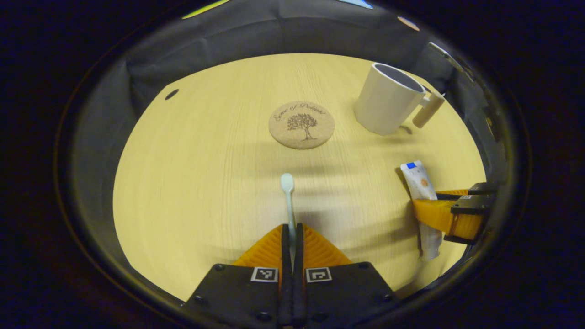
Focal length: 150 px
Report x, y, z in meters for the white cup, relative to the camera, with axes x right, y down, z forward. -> 0.123, -0.104, 0.125
